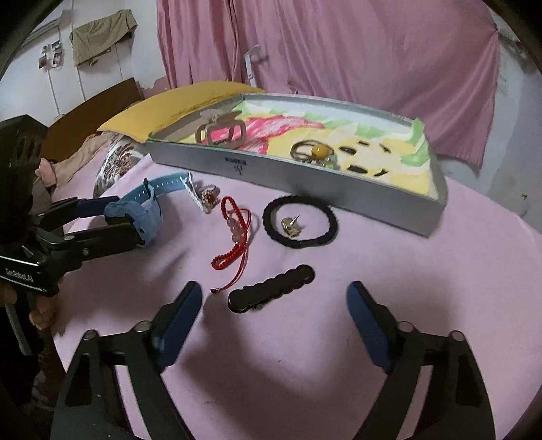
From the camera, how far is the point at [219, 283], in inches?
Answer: 5.4 inches
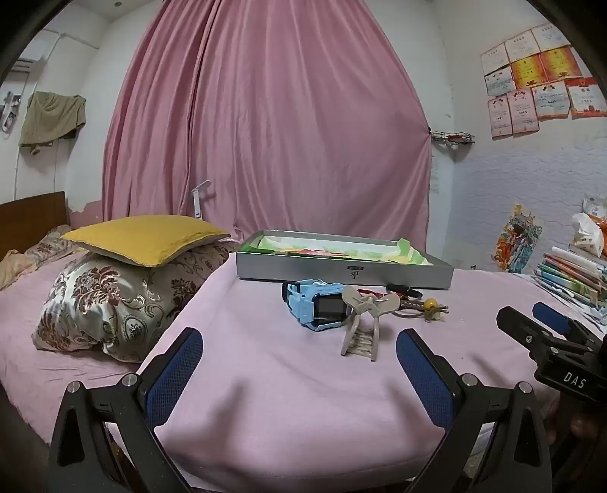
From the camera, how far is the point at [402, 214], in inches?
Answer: 55.8 inches
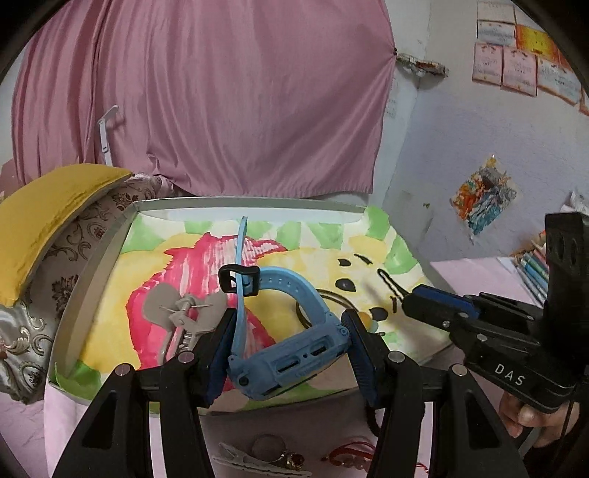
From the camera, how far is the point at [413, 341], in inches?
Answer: 7.0 inches
